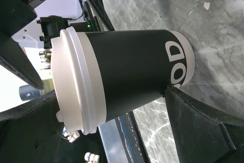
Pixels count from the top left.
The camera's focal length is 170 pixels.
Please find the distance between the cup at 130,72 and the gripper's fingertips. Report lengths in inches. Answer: It's 1.3 in.
